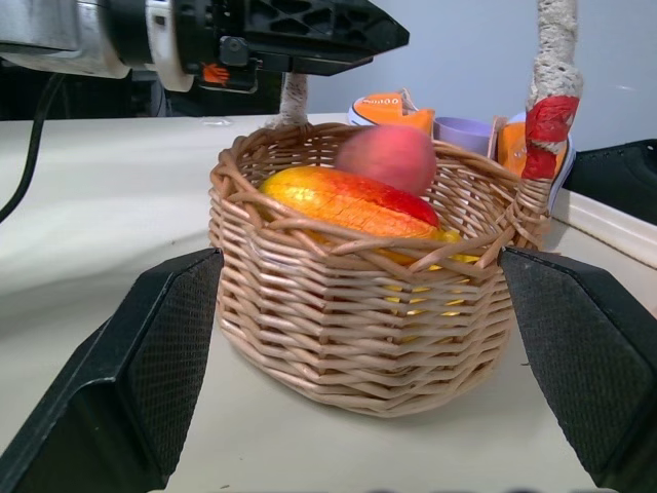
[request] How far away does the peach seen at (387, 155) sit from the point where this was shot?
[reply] Roughly 276 mm
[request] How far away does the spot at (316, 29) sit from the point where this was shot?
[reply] Roughly 172 mm
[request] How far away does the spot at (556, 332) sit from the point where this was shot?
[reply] Roughly 78 mm
